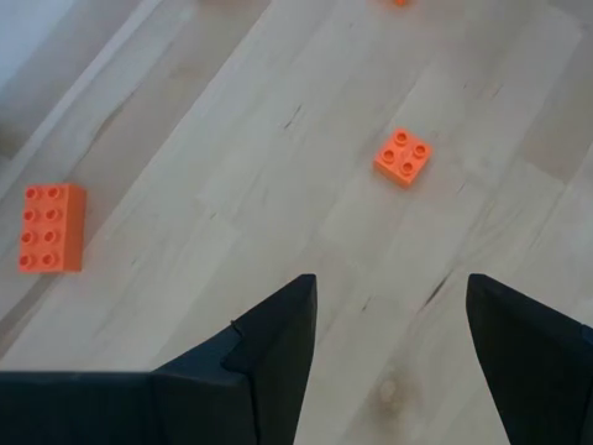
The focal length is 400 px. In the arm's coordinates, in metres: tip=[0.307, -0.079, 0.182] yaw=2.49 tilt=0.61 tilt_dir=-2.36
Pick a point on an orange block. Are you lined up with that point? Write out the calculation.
Orange block: at (53, 214)
Going straight down, the gripper lands at: (340, 318)
Error right in the picture ≈ -0.207 m
Error up in the picture ≈ 0.072 m
Picture right, in the arm's axes = (cos(yaw), sin(yaw)) = (cos(2.49), sin(2.49)) = (-0.795, 0.606)
Picture up, in the arm's axes = (-sin(yaw), cos(yaw)) = (-0.606, -0.795)
Move = error right × picture right + error up × picture up = -0.207 × (-0.795, 0.606) + 0.072 × (-0.606, -0.795) = (0.121, -0.183) m
Target = tip + move = (0.307, -0.079) + (0.121, -0.183) = (0.428, -0.262) m
Length of the move = √(0.121² + (-0.183)²) = 0.219 m
Lined up (within 0.02 m)? 0.219 ≥ 0.02, so no
